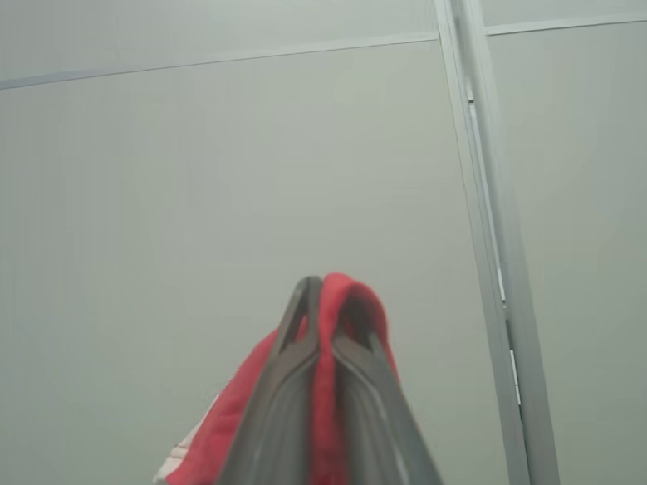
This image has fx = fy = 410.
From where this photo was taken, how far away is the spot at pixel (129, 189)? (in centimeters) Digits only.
65.9
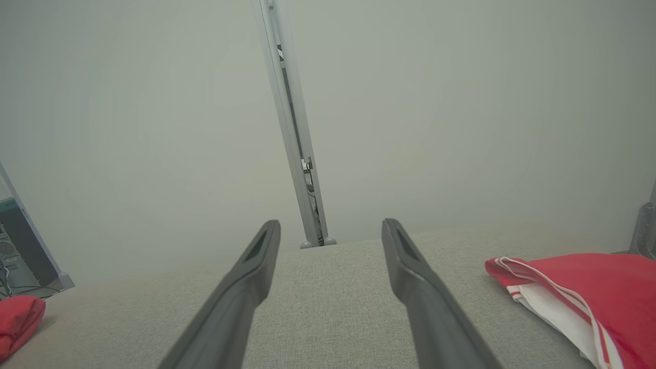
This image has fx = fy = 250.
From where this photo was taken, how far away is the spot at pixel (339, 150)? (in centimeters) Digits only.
71.3
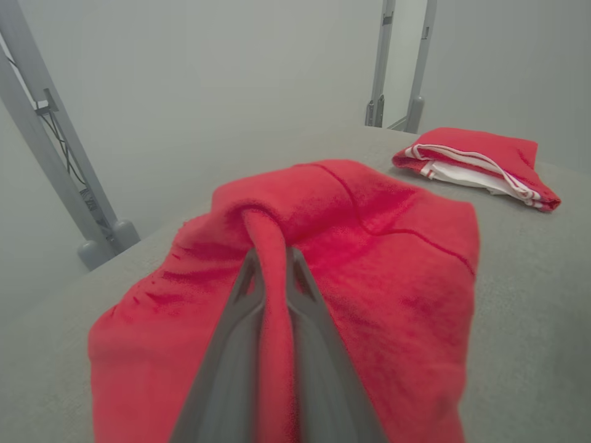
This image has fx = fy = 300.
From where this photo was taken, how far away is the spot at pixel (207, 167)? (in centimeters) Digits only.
71.3
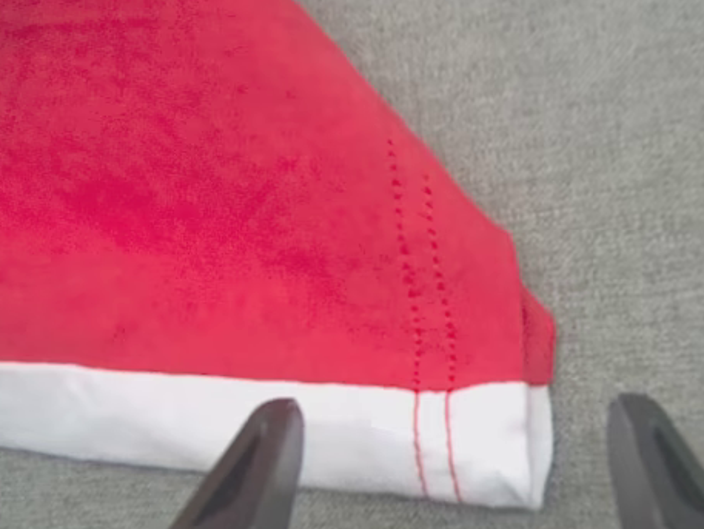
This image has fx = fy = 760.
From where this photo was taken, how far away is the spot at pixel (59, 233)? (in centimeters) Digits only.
14.8
